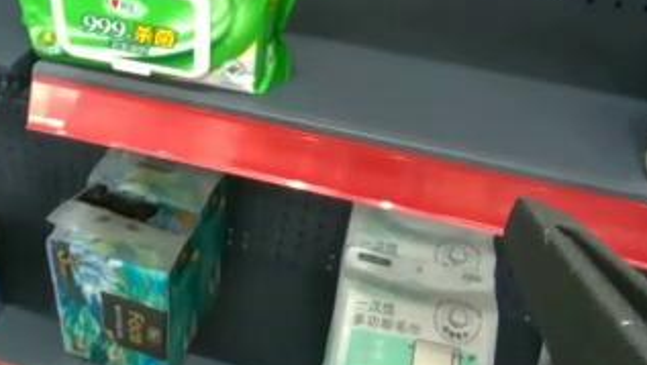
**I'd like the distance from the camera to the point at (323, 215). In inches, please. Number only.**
33.3

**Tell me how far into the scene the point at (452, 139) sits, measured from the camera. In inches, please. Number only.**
18.6

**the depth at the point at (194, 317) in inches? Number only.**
28.9

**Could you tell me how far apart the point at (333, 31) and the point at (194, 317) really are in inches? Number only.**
13.7

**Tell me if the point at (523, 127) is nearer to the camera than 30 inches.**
Yes.

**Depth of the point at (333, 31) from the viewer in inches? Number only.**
23.0

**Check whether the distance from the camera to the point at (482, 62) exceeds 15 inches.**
Yes.

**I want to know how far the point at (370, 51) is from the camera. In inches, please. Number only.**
22.3

